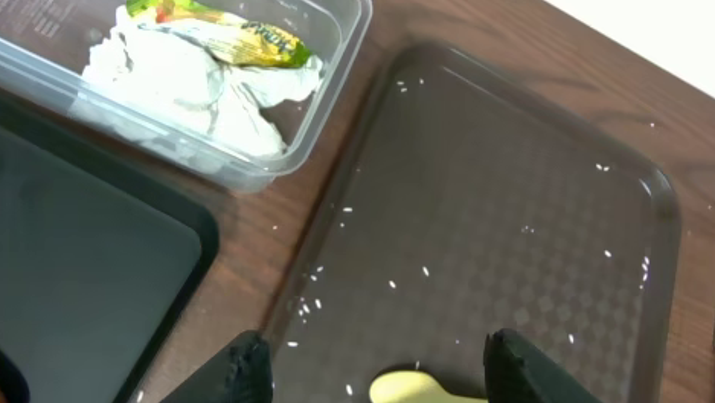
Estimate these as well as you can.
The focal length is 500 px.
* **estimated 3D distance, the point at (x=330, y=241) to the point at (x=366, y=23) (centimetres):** 15
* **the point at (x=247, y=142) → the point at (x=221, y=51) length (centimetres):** 6
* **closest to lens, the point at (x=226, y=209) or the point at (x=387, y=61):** point at (x=226, y=209)
